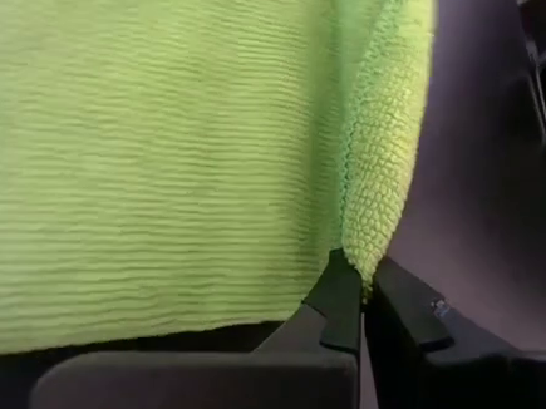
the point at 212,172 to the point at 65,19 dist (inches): 2.3
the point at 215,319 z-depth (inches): 4.7
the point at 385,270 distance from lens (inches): 3.5
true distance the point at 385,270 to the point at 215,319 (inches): 2.2
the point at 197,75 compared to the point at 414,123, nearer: point at 414,123
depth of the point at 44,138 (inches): 4.4
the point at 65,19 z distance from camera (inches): 4.8
